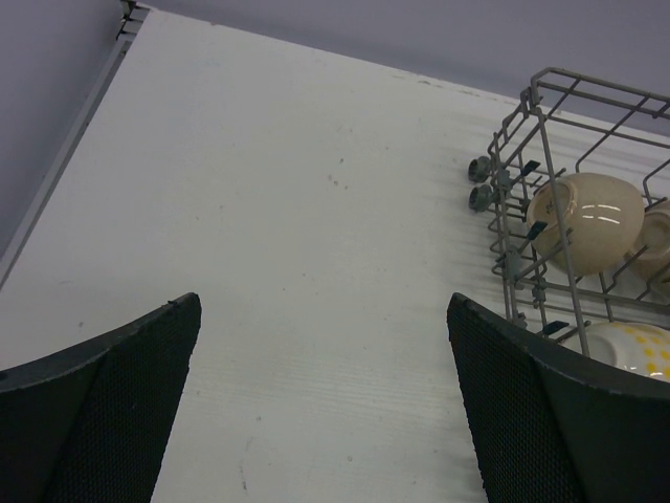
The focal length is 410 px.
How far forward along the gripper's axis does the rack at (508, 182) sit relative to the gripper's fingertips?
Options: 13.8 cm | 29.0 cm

29.0 cm

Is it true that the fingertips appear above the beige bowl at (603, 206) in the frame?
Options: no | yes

no

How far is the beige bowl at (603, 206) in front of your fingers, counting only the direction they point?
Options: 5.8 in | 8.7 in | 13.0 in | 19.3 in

8.7 in

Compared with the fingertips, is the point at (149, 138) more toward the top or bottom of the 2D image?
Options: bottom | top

top

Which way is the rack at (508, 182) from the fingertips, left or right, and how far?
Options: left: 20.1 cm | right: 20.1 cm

right: 20.1 cm

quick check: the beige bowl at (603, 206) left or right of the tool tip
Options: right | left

right

